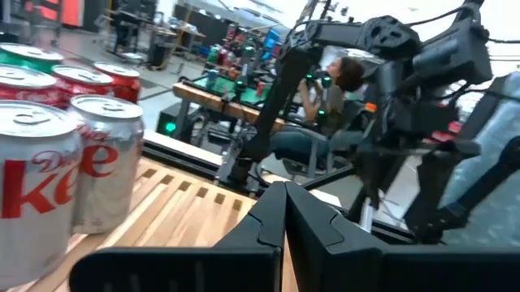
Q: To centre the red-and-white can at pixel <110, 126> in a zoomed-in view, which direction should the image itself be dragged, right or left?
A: right
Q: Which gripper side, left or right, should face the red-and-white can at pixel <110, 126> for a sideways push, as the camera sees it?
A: left
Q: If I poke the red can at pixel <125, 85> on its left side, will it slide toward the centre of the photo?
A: yes
